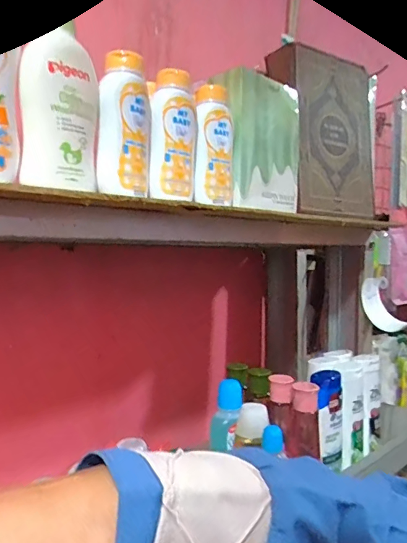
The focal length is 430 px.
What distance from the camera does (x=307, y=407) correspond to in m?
0.506

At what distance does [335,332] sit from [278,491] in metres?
0.603

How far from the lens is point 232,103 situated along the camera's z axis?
1.531 feet

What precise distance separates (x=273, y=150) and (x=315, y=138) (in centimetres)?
10.0

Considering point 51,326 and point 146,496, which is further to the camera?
point 51,326

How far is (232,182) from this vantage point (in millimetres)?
457

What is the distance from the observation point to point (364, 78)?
61.1 centimetres

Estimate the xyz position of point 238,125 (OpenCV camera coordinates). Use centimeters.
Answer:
(3.7, -15.6, 46.6)

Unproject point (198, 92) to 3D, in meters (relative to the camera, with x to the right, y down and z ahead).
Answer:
(-0.005, -0.183, 0.444)

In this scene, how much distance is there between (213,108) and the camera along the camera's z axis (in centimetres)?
43.0

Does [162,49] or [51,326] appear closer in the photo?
[51,326]

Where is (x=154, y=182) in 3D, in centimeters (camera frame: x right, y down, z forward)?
(-4.4, -8.2, 39.8)

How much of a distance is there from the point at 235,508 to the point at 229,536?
0.012 metres

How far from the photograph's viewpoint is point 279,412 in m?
0.533

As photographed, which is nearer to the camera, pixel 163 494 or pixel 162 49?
pixel 163 494

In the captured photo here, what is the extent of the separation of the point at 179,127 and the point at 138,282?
9.85 inches

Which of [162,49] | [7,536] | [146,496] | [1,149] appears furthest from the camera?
[162,49]

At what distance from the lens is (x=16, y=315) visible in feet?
1.702

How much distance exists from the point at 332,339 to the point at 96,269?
0.463 meters

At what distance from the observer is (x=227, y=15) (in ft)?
2.361

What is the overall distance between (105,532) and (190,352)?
54.6cm

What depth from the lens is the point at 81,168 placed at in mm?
341

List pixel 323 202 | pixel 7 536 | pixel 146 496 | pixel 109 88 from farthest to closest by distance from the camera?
1. pixel 323 202
2. pixel 109 88
3. pixel 146 496
4. pixel 7 536
